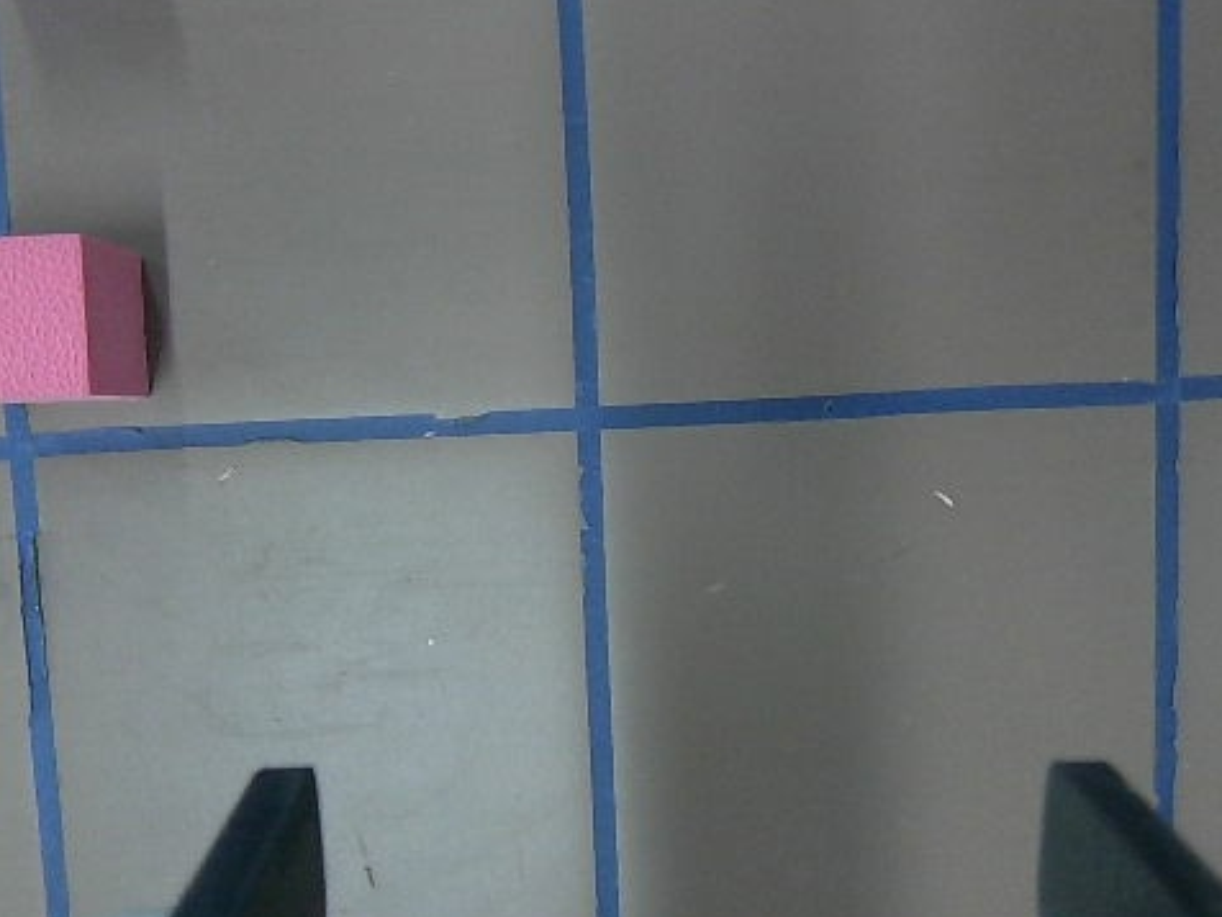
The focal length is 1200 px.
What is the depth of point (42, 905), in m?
0.520
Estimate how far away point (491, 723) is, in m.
0.510
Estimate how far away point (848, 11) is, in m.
0.481
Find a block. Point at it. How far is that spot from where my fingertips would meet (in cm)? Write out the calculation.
Where the fingertips would meet: at (680, 788), depth: about 15.9 cm
Block: at (34, 314), depth: about 43.7 cm
Forward = object depth - fingertip depth = 43.7 - 15.9 = 27.8 cm
Right of the fingertips: about -21.5 cm
Down from the fingertips: about -10.5 cm
Distance = sqrt(forward^2 + right^2 + down^2) = sqrt(27.8^2 + (-21.5)^2 + (-10.5)^2) = 36.7 cm
